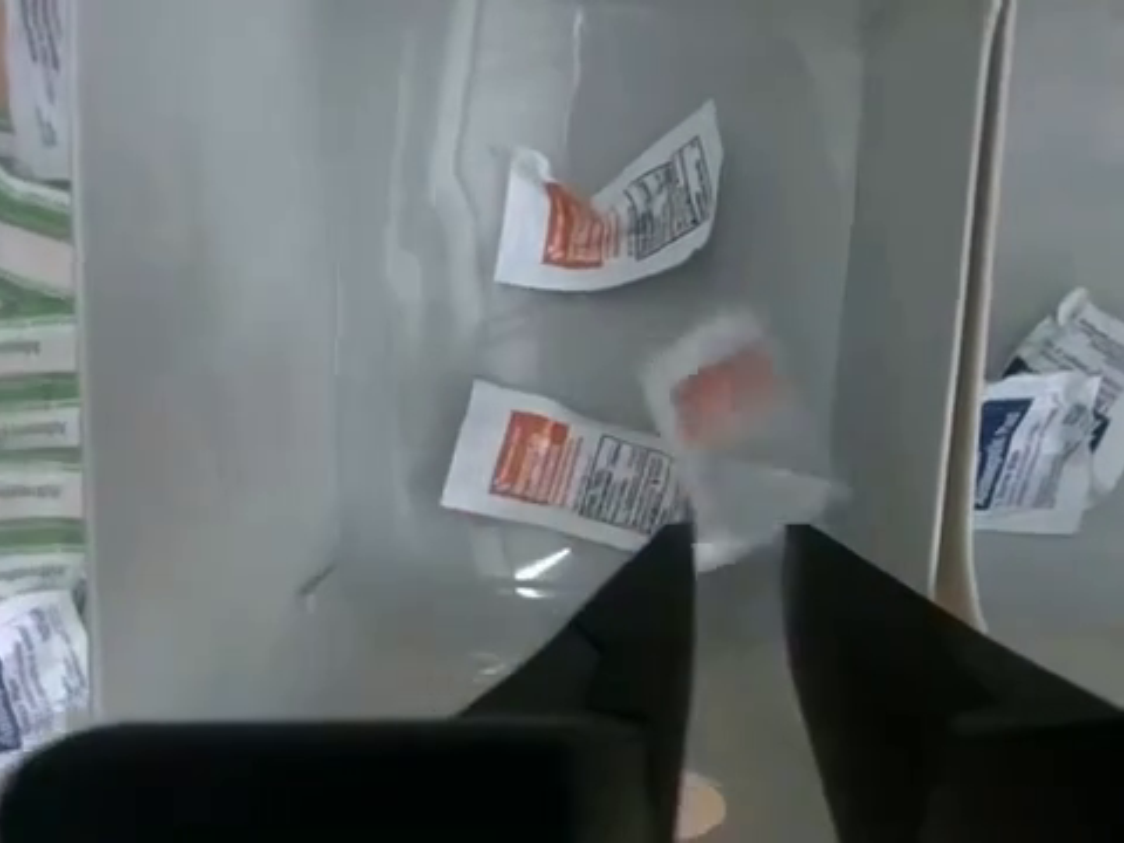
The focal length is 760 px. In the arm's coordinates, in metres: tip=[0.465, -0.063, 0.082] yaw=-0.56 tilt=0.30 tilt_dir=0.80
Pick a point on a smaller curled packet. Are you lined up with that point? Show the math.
Smaller curled packet: at (741, 436)
Spot straight below the gripper: (697, 474)
Gap right in the picture ≈ 0.010 m
Gap up in the picture ≈ 0.010 m
Picture right, in the arm's axes = (cos(yaw), sin(yaw)) = (cos(-0.56), sin(-0.56)) = (0.847, -0.531)
Picture up, in the arm's axes = (-sin(yaw), cos(yaw)) = (0.531, 0.847)
Move = gap right · picture right + gap up · picture up = 0.010 · (0.847, -0.531) + 0.010 · (0.531, 0.847) = (0.014, 0.003) m
Target = tip + move = (0.465, -0.063) + (0.014, 0.003) = (0.479, -0.060) m
Length of the move = √(0.014² + 0.003²) = 0.014 m
Lined up (within 0.02 m)? 0.014 < 0.02, so yes
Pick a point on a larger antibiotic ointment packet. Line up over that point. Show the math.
Larger antibiotic ointment packet: at (579, 247)
Spot straight below the gripper: (697, 474)
Gap right in the picture ≈ -0.029 m
Gap up in the picture ≈ 0.056 m
Picture right, in the arm's axes = (cos(yaw), sin(yaw)) = (cos(-0.56), sin(-0.56)) = (0.847, -0.531)
Picture up, in the arm's axes = (-sin(yaw), cos(yaw)) = (0.531, 0.847)
Move = gap right · picture right + gap up · picture up = -0.029 · (0.847, -0.531) + 0.056 · (0.531, 0.847) = (0.005, 0.063) m
Target = tip + move = (0.465, -0.063) + (0.005, 0.063) = (0.470, 0.000) m
Length of the move = √(0.005² + 0.063²) = 0.063 m
Lined up already (within 0.02 m)? 0.063 ≥ 0.02, so no
